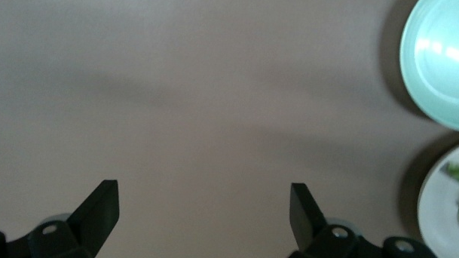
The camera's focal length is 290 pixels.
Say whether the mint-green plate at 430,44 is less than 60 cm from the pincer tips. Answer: yes
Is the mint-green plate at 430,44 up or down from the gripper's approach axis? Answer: up
